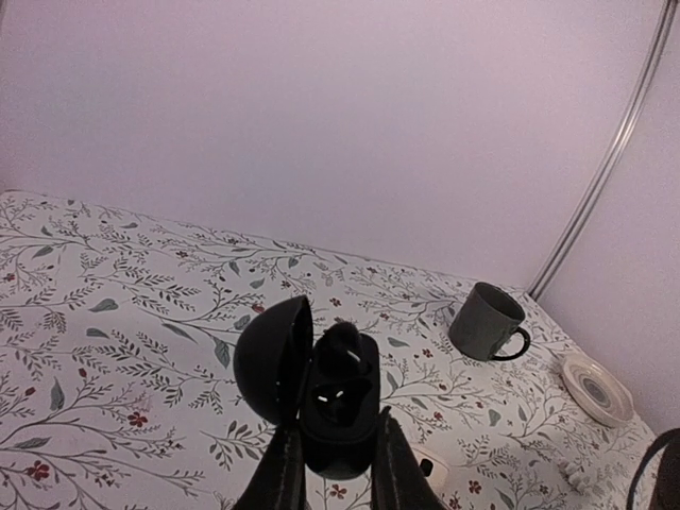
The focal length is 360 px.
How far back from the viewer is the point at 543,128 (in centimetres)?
61.1

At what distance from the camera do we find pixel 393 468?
69mm

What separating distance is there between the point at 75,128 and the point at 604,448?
88.9cm

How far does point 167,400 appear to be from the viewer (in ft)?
0.85

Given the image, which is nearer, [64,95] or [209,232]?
[64,95]

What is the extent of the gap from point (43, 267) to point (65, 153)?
186 mm

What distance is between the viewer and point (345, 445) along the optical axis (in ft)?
0.26

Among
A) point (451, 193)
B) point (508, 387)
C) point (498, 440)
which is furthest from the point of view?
point (451, 193)

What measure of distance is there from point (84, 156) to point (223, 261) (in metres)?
0.25

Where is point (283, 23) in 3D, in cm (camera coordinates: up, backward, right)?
(29.4, -40.5, -7.0)

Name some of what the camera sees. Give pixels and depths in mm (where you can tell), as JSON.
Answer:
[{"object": "white disc", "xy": [596, 392]}, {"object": "charging case", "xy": [337, 409], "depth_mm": 87}]

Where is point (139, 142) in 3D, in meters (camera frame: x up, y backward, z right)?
(0.146, -0.428, -0.267)

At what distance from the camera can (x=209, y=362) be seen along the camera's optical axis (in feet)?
1.03

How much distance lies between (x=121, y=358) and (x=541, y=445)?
0.48 metres

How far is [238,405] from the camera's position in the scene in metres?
0.29

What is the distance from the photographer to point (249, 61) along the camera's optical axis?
0.42m

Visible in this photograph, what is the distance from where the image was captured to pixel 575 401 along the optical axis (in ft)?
1.57

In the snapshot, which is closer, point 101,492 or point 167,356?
point 101,492
